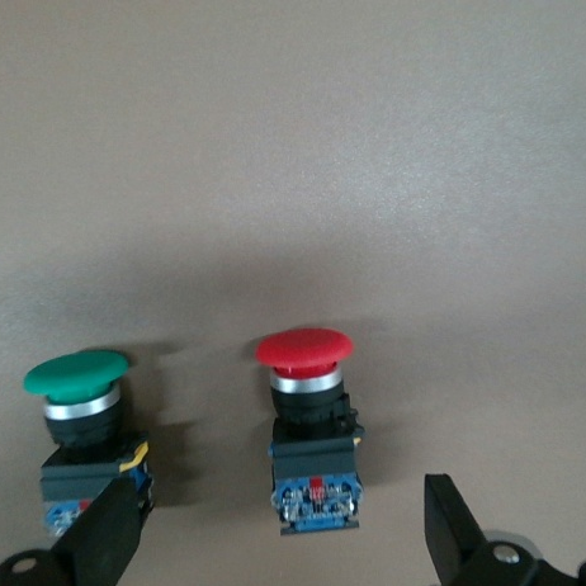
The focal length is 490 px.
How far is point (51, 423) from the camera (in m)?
0.195
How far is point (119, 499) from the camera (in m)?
0.136
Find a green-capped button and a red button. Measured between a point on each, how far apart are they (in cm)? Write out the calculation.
Green-capped button: at (80, 377), depth ≈ 19.3 cm
Red button: at (306, 351), depth ≈ 19.4 cm
Difference across the image ≈ 9.0 cm
Depth difference = 19.4 - 19.3 = 0.1 cm
Total distance = √(difference across the image² + depth difference²) = √(9.0² + 0.1²) = 9.0 cm
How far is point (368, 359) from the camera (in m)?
0.220
